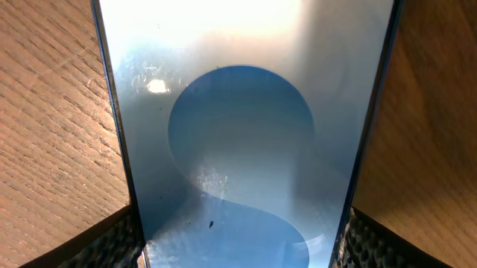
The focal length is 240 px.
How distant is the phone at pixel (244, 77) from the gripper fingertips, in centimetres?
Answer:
5.6 centimetres.
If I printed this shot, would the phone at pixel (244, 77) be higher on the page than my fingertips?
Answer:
Yes.
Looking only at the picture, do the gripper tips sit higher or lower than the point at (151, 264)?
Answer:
Higher.
